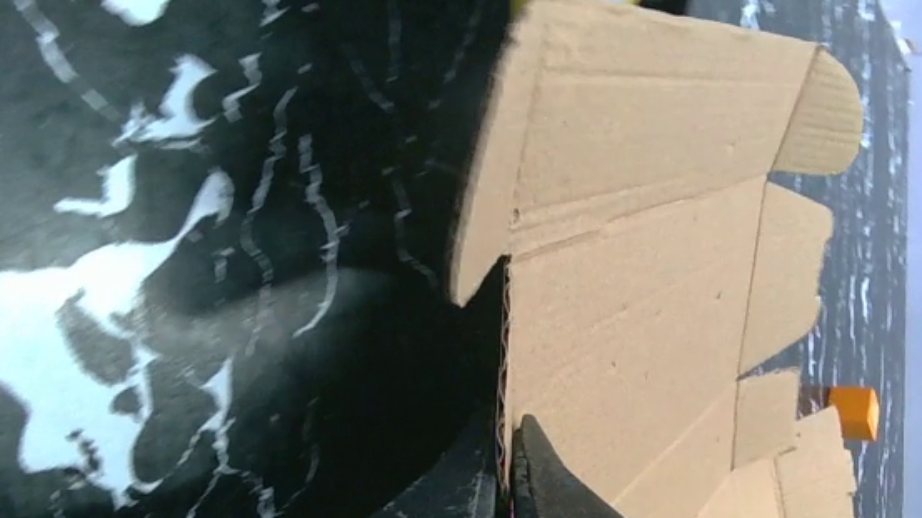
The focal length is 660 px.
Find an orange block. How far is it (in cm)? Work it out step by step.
Pixel: (857, 402)
Edges: (852, 387), (852, 438)
Span in pixels = 438 - 387 = 51 px
True span ≈ 3.7 cm
Depth = focal length * true span / span in pixels = 660 * 3.7 / 51 = 47.9 cm
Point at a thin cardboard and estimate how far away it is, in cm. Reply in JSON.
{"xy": [639, 127], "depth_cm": 15.6}
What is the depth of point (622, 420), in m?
0.201
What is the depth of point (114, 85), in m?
0.104
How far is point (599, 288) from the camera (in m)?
0.171
